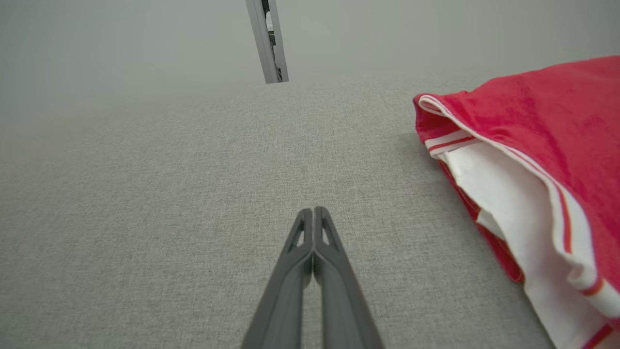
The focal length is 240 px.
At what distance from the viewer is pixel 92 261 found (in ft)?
0.532

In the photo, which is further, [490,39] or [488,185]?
[490,39]

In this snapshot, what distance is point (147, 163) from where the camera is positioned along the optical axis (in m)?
0.235

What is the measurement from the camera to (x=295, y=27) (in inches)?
23.33

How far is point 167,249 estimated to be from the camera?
0.163m

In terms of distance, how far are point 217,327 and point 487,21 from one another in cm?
83.0

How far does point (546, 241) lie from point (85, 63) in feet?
3.107

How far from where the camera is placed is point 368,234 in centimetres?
15.7

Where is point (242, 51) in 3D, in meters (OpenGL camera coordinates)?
(-0.174, 0.367, -0.617)

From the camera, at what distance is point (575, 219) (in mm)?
100

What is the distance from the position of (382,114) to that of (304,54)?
481 millimetres

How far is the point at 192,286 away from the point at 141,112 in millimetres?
325

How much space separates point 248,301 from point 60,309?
0.122 meters

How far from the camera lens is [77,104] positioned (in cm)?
68.2

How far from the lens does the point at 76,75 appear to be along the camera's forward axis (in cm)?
62.9

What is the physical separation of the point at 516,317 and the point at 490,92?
0.501 ft

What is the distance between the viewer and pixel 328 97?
0.308 meters

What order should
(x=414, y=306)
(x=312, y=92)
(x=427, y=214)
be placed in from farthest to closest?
(x=312, y=92) → (x=427, y=214) → (x=414, y=306)

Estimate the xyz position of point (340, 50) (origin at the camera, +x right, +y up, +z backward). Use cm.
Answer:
(8.0, 37.6, -62.6)

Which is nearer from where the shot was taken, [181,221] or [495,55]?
[181,221]

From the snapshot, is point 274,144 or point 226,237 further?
point 274,144

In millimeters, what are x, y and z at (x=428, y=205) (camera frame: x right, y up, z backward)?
(84, -9, -168)

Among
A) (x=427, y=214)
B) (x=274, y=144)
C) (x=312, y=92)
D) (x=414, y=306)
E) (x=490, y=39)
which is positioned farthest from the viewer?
(x=490, y=39)
